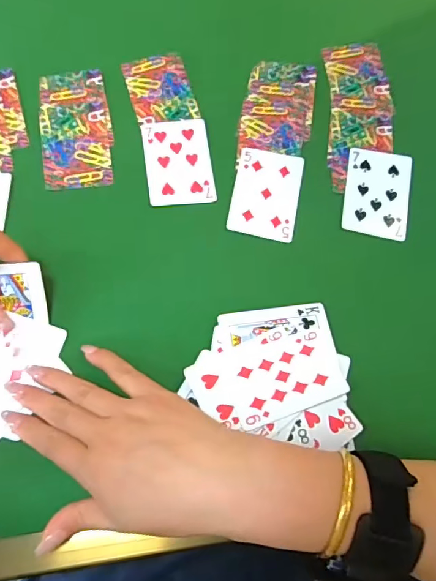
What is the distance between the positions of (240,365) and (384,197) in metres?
0.21

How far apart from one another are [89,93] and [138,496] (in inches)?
14.24

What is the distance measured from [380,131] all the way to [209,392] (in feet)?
0.98

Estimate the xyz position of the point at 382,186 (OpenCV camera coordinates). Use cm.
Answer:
(14.9, -9.2, 42.3)

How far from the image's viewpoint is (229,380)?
0.33 m

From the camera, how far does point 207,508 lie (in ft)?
0.80

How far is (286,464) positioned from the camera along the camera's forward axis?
244 millimetres

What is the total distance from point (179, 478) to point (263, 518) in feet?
0.17

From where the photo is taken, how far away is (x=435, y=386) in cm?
41.7

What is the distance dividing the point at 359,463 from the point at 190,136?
315mm

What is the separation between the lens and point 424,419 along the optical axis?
417mm

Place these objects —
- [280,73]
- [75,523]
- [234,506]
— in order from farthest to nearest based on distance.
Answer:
1. [280,73]
2. [75,523]
3. [234,506]

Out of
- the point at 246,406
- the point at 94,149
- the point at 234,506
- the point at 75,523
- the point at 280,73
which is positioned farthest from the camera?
the point at 280,73

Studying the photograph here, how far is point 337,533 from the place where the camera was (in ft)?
0.76

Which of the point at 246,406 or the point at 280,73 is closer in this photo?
the point at 246,406

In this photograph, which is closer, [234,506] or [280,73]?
[234,506]

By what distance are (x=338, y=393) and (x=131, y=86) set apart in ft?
1.11

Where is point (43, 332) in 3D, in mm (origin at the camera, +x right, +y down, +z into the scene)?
(-133, 33, 345)

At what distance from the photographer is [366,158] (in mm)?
433

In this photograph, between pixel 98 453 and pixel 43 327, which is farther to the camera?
pixel 43 327

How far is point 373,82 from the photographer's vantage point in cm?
47.0

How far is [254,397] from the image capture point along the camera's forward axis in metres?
0.33

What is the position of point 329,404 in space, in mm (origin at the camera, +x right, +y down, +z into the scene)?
(84, 87, 334)
